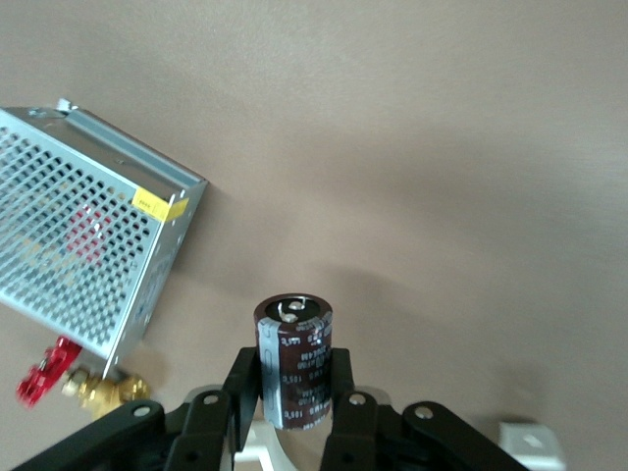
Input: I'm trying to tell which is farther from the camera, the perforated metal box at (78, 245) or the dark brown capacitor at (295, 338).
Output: perforated metal box
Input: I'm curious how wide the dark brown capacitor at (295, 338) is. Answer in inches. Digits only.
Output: 1.1
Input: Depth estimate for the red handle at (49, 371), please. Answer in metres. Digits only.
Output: 0.238
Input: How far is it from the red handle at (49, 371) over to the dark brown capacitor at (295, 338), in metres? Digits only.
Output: 0.197
